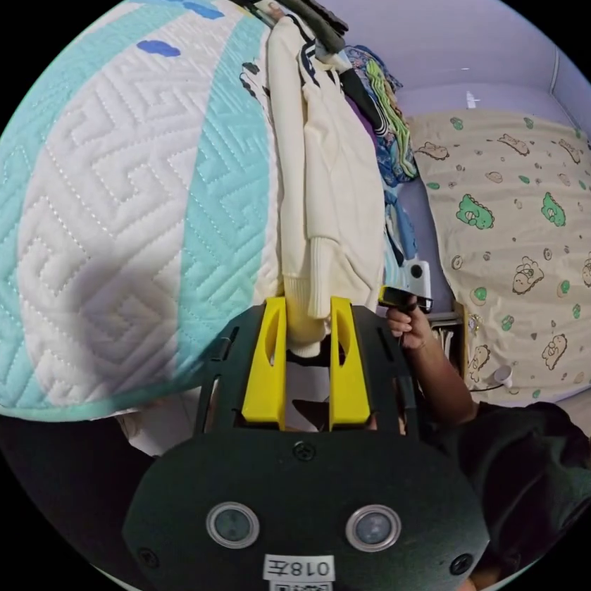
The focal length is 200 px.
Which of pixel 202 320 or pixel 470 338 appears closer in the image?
pixel 202 320

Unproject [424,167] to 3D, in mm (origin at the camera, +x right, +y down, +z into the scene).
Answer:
(877, -902, 1024)

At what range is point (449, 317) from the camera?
89.1 centimetres

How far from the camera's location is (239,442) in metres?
0.049

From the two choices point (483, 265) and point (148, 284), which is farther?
point (483, 265)

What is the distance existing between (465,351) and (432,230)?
80.2 cm

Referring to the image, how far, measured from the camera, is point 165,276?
0.090 meters

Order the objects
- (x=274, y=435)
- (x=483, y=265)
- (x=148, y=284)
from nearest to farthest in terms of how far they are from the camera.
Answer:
(x=274, y=435) → (x=148, y=284) → (x=483, y=265)

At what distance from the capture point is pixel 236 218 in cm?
12.3

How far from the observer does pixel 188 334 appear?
111 mm

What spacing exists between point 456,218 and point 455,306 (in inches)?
22.44

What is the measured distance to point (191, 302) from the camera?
108 mm

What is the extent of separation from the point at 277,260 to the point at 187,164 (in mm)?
101

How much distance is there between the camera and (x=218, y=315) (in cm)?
12.7

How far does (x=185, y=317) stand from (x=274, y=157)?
14.7cm

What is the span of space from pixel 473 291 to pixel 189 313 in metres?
1.480

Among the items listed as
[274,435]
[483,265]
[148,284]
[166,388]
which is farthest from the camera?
[483,265]

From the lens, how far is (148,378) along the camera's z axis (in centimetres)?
9.3

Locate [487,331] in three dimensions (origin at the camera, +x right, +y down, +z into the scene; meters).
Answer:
(1.223, 0.228, 0.878)

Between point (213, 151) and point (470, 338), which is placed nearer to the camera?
point (213, 151)

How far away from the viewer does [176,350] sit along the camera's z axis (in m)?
0.106

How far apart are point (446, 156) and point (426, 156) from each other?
0.499 feet

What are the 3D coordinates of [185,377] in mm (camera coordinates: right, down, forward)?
(-77, 56, 119)
